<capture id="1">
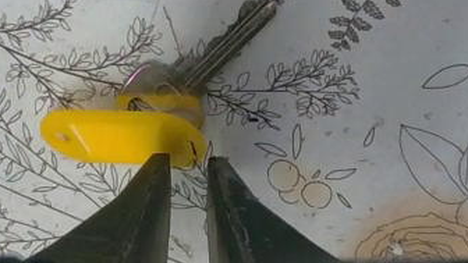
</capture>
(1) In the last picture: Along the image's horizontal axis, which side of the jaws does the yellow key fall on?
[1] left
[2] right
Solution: 1
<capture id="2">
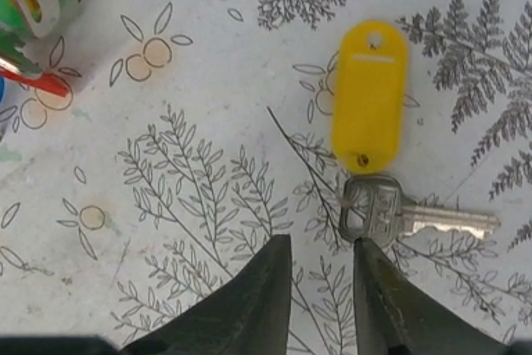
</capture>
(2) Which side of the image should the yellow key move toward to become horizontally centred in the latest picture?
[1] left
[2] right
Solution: 1
